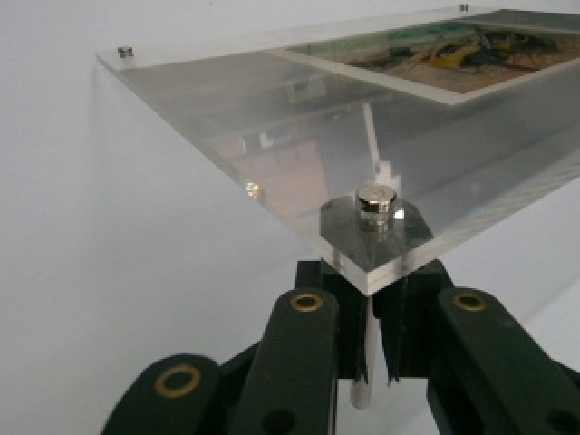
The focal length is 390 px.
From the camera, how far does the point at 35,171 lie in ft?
0.61

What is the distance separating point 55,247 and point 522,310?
0.19m

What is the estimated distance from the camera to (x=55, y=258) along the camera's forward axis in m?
0.16

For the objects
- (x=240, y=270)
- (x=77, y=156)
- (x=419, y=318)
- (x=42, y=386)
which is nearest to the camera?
(x=419, y=318)

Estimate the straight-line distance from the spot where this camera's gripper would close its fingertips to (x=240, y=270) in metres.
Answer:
0.06

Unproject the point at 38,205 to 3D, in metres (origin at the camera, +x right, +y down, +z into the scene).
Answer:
(-0.105, -0.005, 0.174)

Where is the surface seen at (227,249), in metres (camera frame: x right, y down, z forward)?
(-0.026, 0.013, 0.167)

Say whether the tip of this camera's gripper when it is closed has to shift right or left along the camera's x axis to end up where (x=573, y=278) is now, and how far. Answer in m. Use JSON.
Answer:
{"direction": "right", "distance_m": 0.111}

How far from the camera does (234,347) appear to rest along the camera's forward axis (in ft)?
0.46

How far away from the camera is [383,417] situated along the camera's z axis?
10.8cm

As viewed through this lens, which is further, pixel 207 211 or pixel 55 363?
pixel 207 211

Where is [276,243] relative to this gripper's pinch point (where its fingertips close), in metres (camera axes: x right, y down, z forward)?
(-0.025, 0.004, 0.058)

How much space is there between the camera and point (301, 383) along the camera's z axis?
54mm

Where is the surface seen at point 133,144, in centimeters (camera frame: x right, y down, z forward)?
(-7.8, -3.7, 20.4)

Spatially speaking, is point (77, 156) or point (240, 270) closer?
point (240, 270)

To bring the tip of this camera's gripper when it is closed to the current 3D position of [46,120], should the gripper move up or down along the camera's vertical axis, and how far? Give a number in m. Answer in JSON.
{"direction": "up", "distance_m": 0.057}

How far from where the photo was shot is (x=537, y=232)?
18.7 centimetres

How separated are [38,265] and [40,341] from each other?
0.105ft

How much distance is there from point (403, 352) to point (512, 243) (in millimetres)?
134

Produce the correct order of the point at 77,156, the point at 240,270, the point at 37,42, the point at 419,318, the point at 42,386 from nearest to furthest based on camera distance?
the point at 419,318
the point at 42,386
the point at 240,270
the point at 77,156
the point at 37,42

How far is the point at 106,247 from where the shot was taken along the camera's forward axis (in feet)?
0.54

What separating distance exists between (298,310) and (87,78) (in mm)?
226

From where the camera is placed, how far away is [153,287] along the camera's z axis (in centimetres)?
15.3

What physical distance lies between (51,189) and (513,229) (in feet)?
0.71

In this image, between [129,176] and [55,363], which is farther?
[129,176]

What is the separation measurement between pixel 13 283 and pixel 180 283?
2.27 inches

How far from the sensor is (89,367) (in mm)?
132
